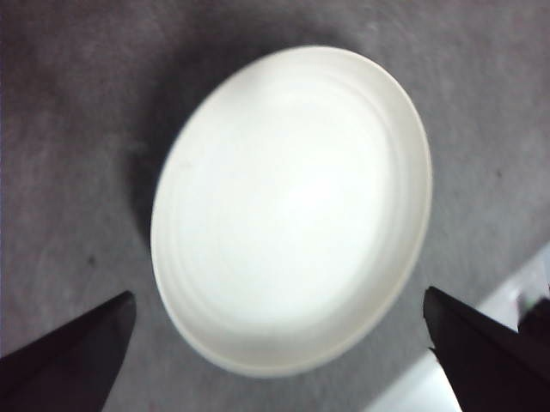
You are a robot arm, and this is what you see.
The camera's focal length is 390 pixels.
**Question:** how much left or right till im lined up with the white plate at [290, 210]
**Answer:** right 0.5 cm

**Question:** After a 30 cm push forward along its pointing axis, is the end effector still shy of the white plate? Answer yes or no.
**Answer:** no

